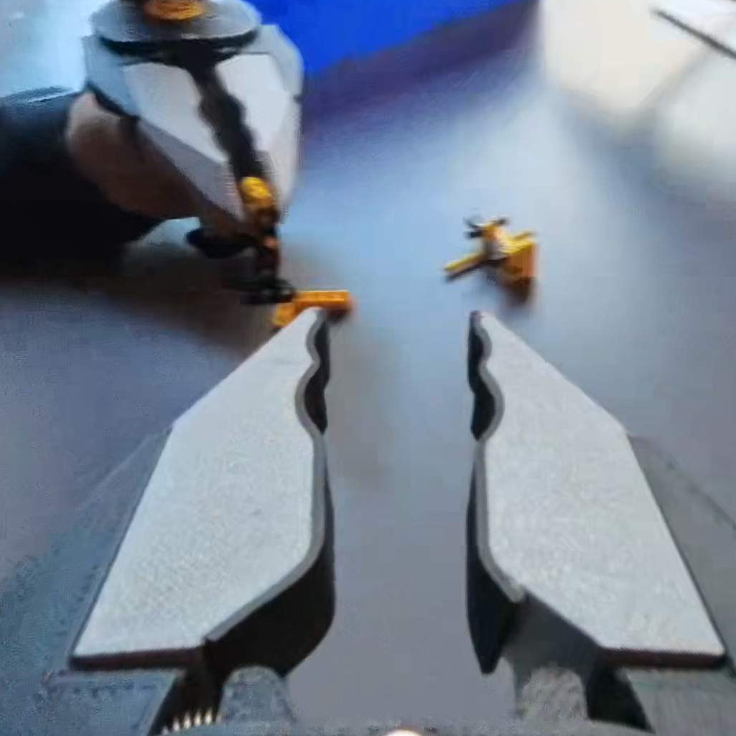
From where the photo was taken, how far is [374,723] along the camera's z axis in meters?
0.200

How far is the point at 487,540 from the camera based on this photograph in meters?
0.075

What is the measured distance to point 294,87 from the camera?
25.3cm

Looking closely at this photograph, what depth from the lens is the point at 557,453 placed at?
0.089 meters

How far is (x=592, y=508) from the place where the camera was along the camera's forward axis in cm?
7.9

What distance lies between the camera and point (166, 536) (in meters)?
0.077

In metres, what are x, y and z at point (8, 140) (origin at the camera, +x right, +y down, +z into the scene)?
(-0.205, -0.131, 0.349)

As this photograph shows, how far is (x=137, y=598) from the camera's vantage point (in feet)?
0.229

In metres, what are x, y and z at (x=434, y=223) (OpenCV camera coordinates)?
(0.042, -0.086, 0.347)

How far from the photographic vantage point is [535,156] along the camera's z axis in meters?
0.365

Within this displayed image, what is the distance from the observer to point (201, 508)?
3.22 inches
